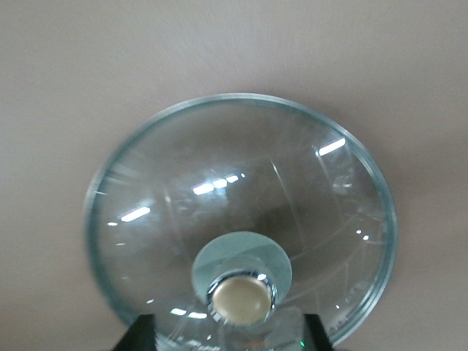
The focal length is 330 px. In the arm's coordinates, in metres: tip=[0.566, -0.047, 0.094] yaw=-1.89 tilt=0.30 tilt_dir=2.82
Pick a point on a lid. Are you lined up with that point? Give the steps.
Lid: pixel (239, 210)
Going straight down, the gripper lands at: (233, 269)
Offset right in the picture ≈ 0.004 m
Offset up in the picture ≈ 0.019 m
Picture right, in the arm's axes = (cos(yaw), sin(yaw)) = (cos(-1.89), sin(-1.89)) = (-0.314, -0.949)
Picture up, in the arm's axes = (-sin(yaw), cos(yaw)) = (0.949, -0.314)
Move = offset right · picture right + offset up · picture up = 0.004 · (-0.314, -0.949) + 0.019 · (0.949, -0.314) = (0.017, -0.010) m
Target = tip + move = (0.566, -0.047) + (0.017, -0.010) = (0.583, -0.057) m
Length of the move = √(0.017² + (-0.010)²) = 0.01972 m
Lined up (within 0.02 m)? 0.01972 < 0.02, so yes
